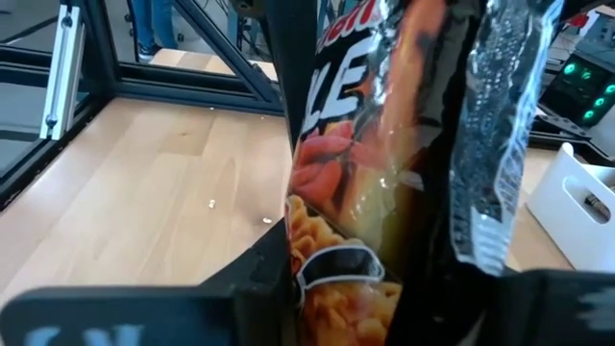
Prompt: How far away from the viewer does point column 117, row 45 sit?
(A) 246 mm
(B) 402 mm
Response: B

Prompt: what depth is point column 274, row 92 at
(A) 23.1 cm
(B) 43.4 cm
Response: B

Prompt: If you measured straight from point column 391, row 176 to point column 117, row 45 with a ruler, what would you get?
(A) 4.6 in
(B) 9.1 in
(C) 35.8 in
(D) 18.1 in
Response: D

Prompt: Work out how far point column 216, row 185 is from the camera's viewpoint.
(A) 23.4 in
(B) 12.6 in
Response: B

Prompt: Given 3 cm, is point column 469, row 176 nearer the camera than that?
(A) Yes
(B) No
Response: B

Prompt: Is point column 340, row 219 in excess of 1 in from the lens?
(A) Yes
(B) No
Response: A

